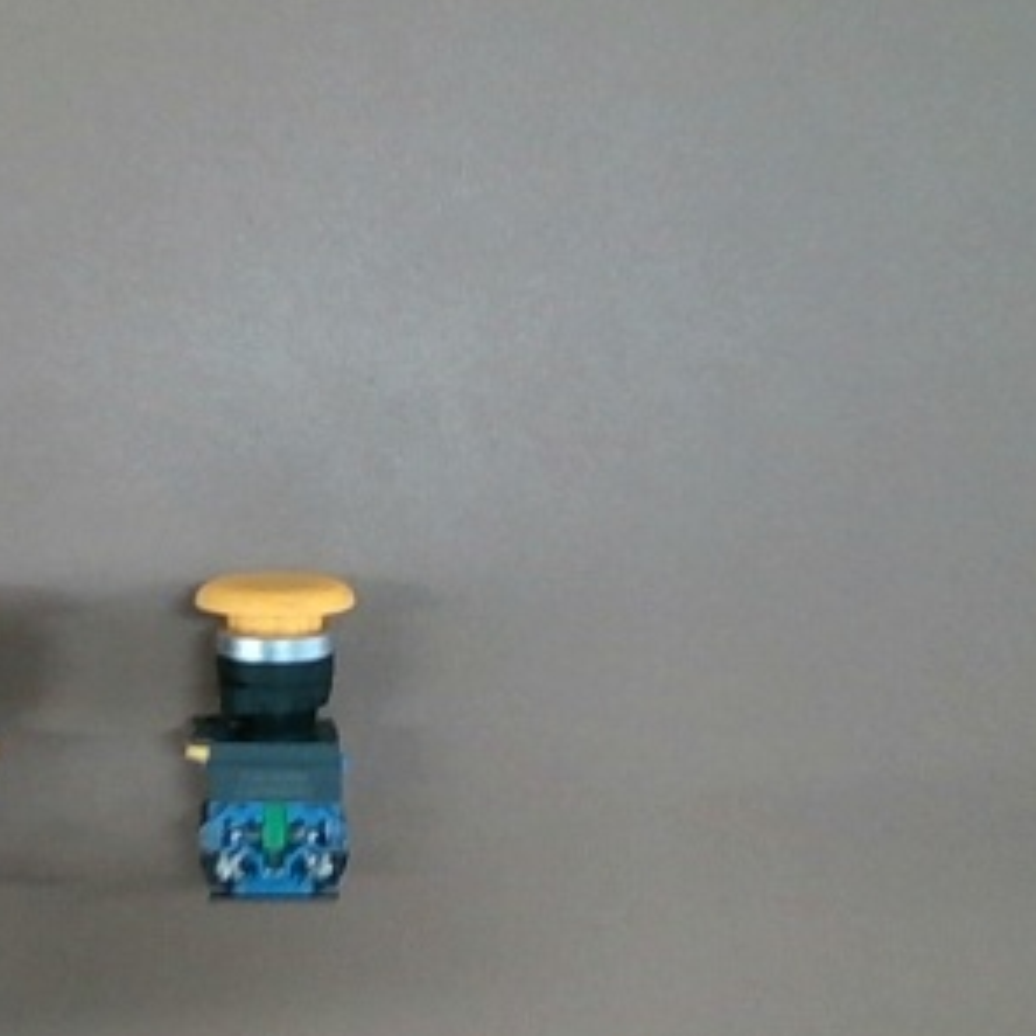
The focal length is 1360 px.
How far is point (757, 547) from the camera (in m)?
0.361
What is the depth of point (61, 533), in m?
0.349
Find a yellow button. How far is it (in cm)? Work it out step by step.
Position in the image: (260, 603)
Opposite edges: (197, 603), (351, 603)
Size in the image = 351 - 197 = 154 px
Physical size ≈ 3.8 cm
Distance = focal length · physical size / size in the image = 1360 · 3.8 / 154 = 33.6 cm
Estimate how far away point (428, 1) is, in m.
0.341
